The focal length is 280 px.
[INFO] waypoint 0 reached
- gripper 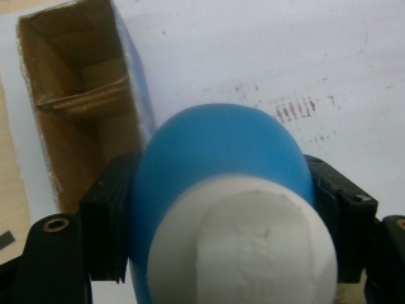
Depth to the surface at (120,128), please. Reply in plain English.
The depth of the surface at (120,128) is 433 mm.

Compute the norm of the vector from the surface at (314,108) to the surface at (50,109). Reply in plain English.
The real-world distance between the surface at (314,108) and the surface at (50,109) is approximately 385 mm.

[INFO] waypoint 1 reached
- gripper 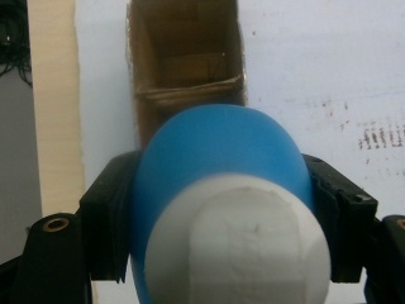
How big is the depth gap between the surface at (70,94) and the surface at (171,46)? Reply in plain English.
Subtracting the depth of the surface at (171,46) from that of the surface at (70,94) gives 63 mm.

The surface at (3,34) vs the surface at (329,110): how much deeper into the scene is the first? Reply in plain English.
The difference in camera distance, the surface at (3,34) minus the surface at (329,110), is 681 mm.

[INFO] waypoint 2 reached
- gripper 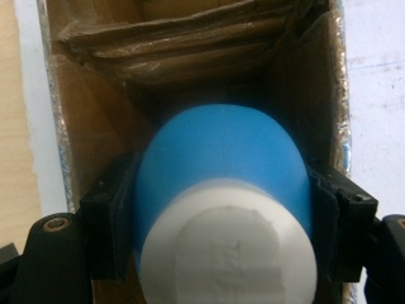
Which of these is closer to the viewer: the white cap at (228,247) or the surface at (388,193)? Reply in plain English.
The white cap at (228,247) and the surface at (388,193) differ in depth, and the closer of them is the white cap at (228,247).

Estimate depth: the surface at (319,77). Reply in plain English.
By my estimate, the surface at (319,77) is 104 mm from the camera.

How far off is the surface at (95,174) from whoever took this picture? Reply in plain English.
The surface at (95,174) is at a depth of 118 mm.

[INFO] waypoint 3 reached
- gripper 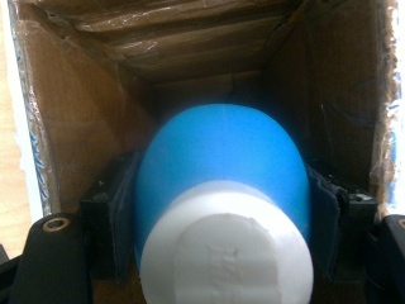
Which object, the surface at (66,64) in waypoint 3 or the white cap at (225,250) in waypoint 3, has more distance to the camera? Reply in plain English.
Comparing the surface at (66,64) in waypoint 3 with the white cap at (225,250) in waypoint 3, the object at greater depth is the surface at (66,64) in waypoint 3.

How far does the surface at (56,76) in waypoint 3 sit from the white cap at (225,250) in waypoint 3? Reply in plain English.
Measured in 3D, the distance from the white cap at (225,250) in waypoint 3 to the surface at (56,76) in waypoint 3 is 80 mm.

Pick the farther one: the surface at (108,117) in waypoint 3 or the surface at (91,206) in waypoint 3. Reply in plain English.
Of the surface at (108,117) in waypoint 3 and the surface at (91,206) in waypoint 3, the more remote from the camera is the surface at (108,117) in waypoint 3.

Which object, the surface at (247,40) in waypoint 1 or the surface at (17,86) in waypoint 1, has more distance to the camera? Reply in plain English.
For the surface at (247,40) in waypoint 1 versus the surface at (17,86) in waypoint 1, the deeper object is the surface at (17,86) in waypoint 1.

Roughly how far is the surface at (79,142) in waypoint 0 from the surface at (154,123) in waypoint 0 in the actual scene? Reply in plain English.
As the crow flies, the surface at (79,142) in waypoint 0 to the surface at (154,123) in waypoint 0 is 120 mm.

